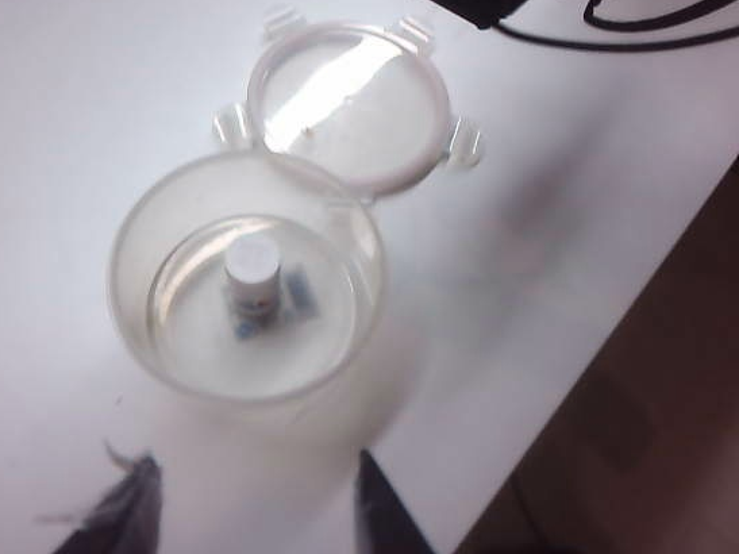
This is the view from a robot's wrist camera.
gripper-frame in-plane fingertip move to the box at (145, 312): left: 4.2 inches / down: 6.3 inches
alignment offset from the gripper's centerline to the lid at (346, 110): right: 1.1 inches / down: 2.7 inches
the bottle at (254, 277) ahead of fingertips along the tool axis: 8.8 inches
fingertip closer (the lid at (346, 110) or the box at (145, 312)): the box
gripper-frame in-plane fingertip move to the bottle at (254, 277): left: 1.1 inches / down: 4.4 inches
